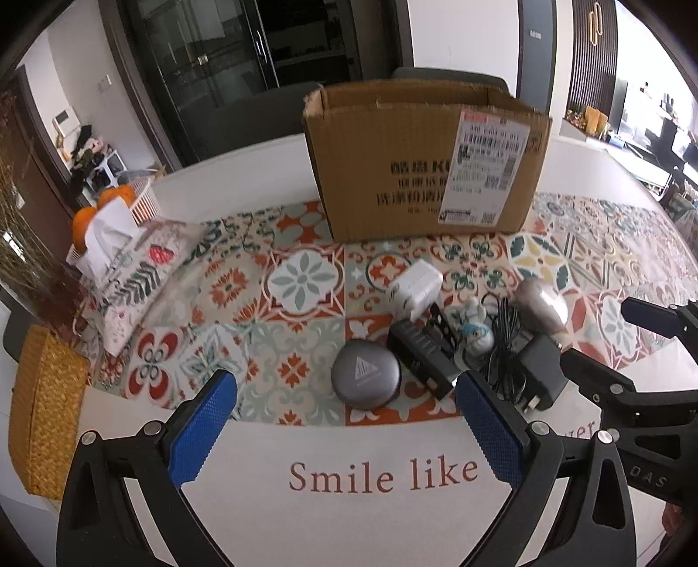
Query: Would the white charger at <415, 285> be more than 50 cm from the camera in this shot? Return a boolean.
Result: false
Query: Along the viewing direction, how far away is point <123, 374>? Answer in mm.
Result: About 249 mm from the camera.
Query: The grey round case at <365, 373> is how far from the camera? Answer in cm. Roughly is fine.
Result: The grey round case at <365, 373> sits about 19 cm away.
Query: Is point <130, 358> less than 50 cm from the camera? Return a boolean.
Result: true
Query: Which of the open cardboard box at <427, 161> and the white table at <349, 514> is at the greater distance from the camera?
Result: It would be the open cardboard box.
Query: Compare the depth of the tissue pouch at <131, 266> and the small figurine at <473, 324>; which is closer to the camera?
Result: The small figurine, it seems.
